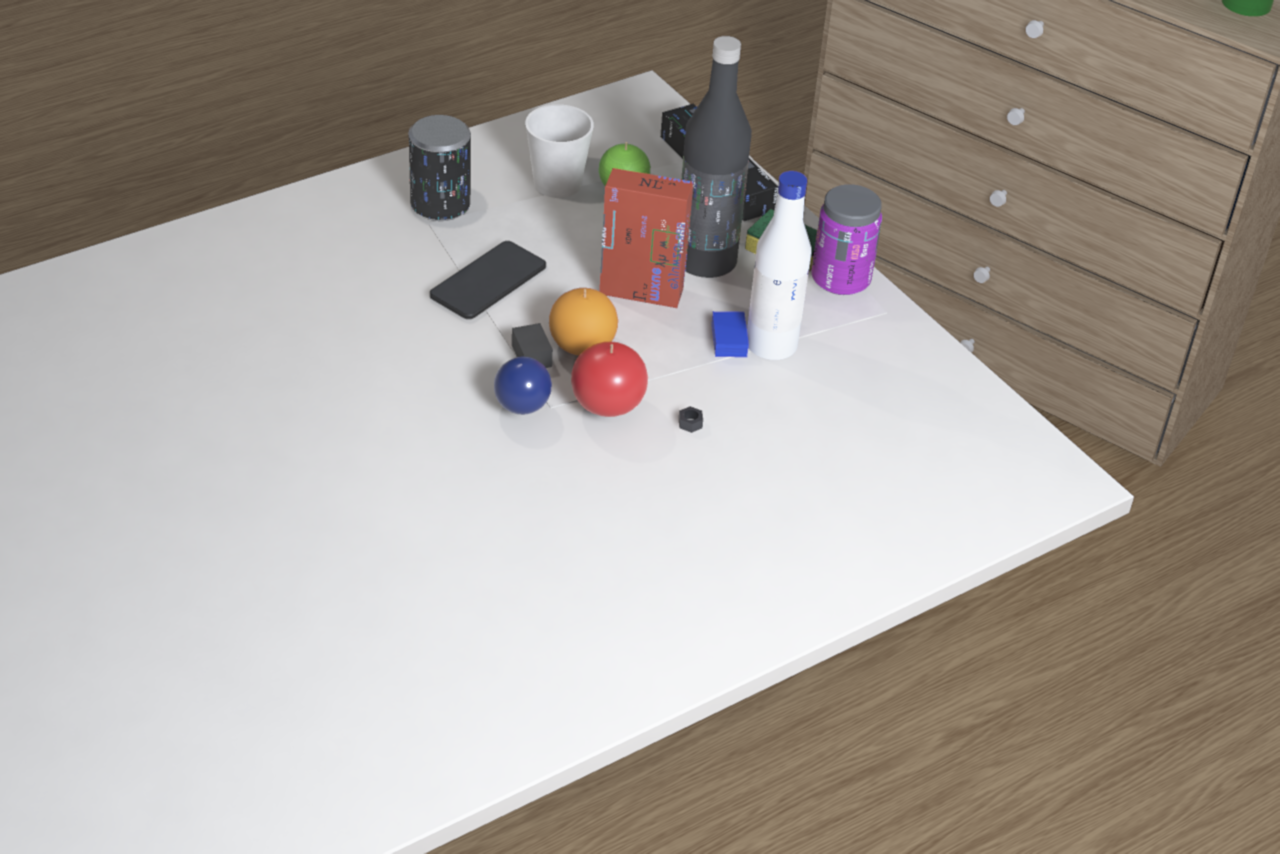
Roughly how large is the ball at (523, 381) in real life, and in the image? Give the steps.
Actual size ≈ 6.2 cm
Edges: (523, 357), (523, 414)
Size in the image = 414 - 357 = 57 px
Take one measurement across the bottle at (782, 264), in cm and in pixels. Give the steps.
Actual size ≈ 6.0 cm
Edges: (755, 261), (808, 268)
Size in the image = √((808 - 755)² + (268 - 261)²) = 53 px
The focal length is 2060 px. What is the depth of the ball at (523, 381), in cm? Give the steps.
Distance from the camera = focal length · actual size / size in the image = 2060 · 6.2 / 57 = 224.1 cm
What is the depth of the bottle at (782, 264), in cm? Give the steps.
Distance from the camera = focal length · actual size / size in the image = 2060 · 6.0 / 53 = 233.2 cm
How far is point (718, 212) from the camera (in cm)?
239.7
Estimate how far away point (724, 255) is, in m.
2.446
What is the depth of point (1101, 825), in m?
3.044
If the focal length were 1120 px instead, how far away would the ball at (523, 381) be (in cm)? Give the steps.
Distance from the camera = focal length · actual size / size in the image = 1120 · 6.2 / 57 = 121.8 cm
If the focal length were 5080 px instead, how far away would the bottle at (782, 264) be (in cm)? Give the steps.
Distance from the camera = focal length · actual size / size in the image = 5080 · 6.0 / 53 = 575.1 cm
